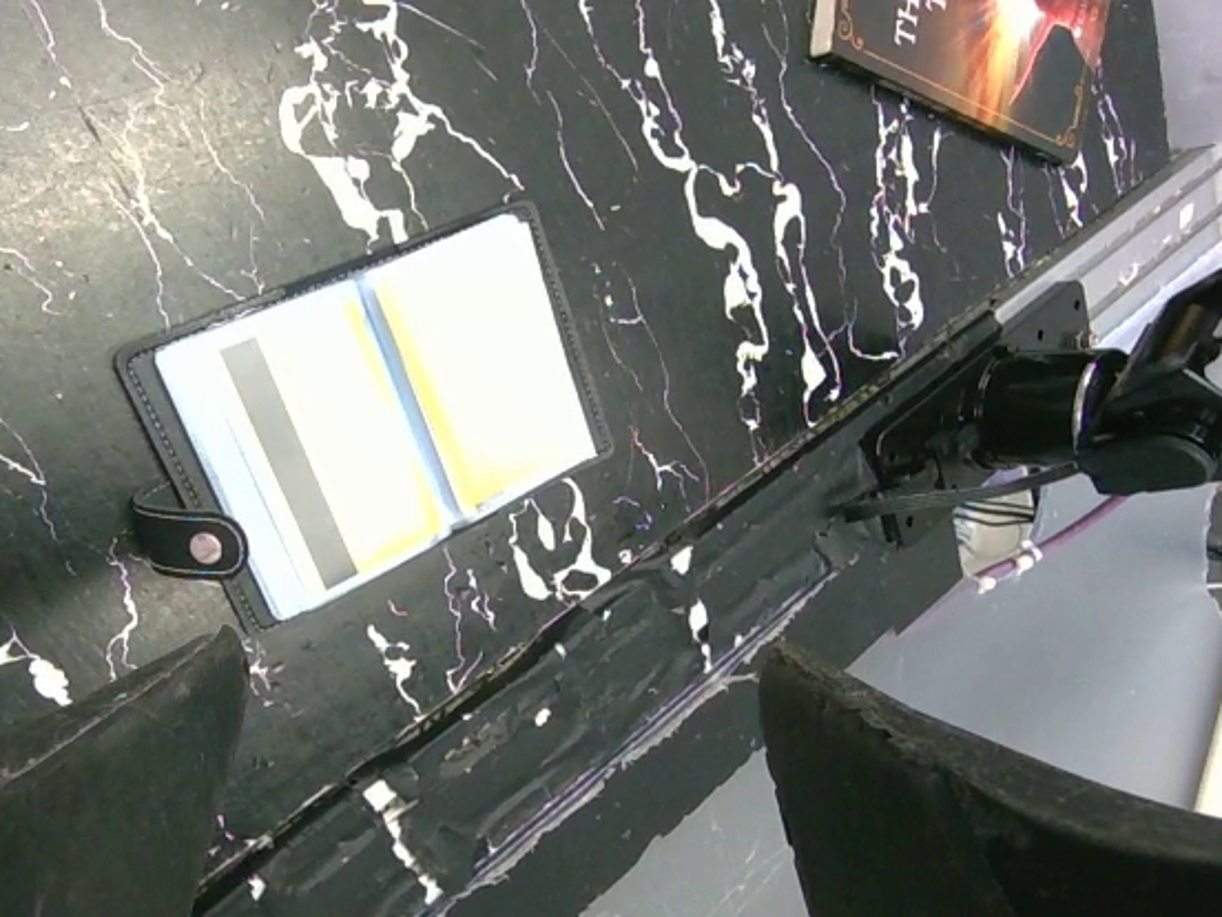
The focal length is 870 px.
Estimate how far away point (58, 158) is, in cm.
24.6
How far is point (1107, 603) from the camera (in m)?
0.597
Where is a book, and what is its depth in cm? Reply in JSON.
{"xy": [1003, 65], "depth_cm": 43.8}
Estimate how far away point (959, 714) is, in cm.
52.4
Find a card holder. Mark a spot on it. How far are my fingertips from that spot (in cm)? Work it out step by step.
Where the fingertips would meet: at (498, 648), depth ~ 14.9 cm
Card holder: at (359, 410), depth ~ 29.3 cm
Forward = object depth - fingertip depth = 29.3 - 14.9 = 14.4 cm
Right of the fingertips ~ -4.8 cm
Down from the fingertips ~ -6.2 cm
Straight-line distance = sqrt(forward**2 + right**2 + down**2) = sqrt(14.4**2 + (-4.8)**2 + (-6.2)**2) = 16.4 cm
